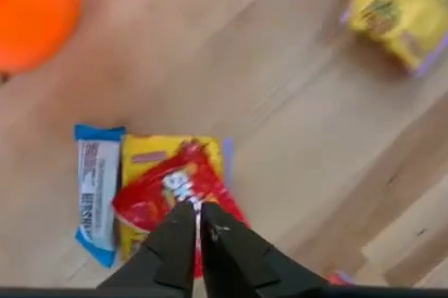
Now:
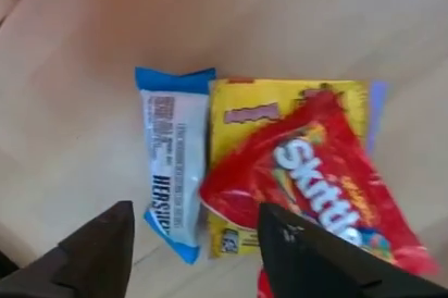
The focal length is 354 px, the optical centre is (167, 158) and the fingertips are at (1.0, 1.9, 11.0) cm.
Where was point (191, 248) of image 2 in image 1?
[109, 253]
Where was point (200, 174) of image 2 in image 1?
[113, 197]
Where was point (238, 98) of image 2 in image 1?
[140, 146]
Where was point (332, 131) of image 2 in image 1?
[200, 165]
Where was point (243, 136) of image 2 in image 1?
[143, 171]
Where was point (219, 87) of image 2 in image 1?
[127, 139]
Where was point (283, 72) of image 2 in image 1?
[168, 131]
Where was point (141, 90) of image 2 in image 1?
[78, 140]
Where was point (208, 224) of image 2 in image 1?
[120, 234]
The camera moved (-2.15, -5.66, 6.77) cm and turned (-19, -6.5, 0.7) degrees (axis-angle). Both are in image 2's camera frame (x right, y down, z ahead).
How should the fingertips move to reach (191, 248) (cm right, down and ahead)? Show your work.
Match in image 1: (109, 253)
Lens distortion: small
With the camera's turn undone = (109, 253) rotated by (19, 6.5, -0.7) degrees = (152, 133)
Disparity in y = 133 - 248 = -115 px
Pixels from centre = 133 - 158 = -25 px
Depth = (focal length * move down - pixels from centre * move ahead) / disparity = (354 * (-5.66) - (-25) * 6.77) / (-115) = (-2003.64 - (-169.25)) / (-115) = -1834.39 / (-115) = 16.0 cm
Right of the camera = (x - centre x) * depth / focal length = (191 - 167) * 16.0 / 354 = 1.1 cm
Down from the camera = (y - centre y) * depth / focal length = (248 - 158) * 16.0 / 354 = 4.1 cm
From the fingertips = (right, down, depth) - fingertips = (1.1, 4.1, 16.0) - (1.0, 1.9, 11.0) = (0.1, 2.2, 5.0) cm
Between the fingers? no
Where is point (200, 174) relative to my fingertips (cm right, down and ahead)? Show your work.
Match in image 1: (113, 197)
Lens distortion: small
With the camera's turn undone = (113, 197) rotated by (19, 6.5, -0.7) degrees = (153, 79)
Disparity in y = 79 - 174 = -95 px
Pixels from centre = 79 - 158 = -79 px
Depth = (focal length * move down - pixels from centre * move ahead) / disparity = (354 * (-5.66) - (-79) * 6.77) / (-95) = (-2003.64 - (-534.83)) / (-95) = -1468.81 / (-95) = 15.5 cm
Right of the camera = (x - centre x) * depth / focal length = (200 - 167) * 15.5 / 354 = 1.4 cm
Down from the camera = (y - centre y) * depth / focal length = (174 - 158) * 15.5 / 354 = 0.7 cm
From the fingertips = (right, down, depth) - fingertips = (1.4, 0.7, 15.5) - (1.0, 1.9, 11.0) = (0.4, -1.2, 4.5) cm
Between the fingers? no
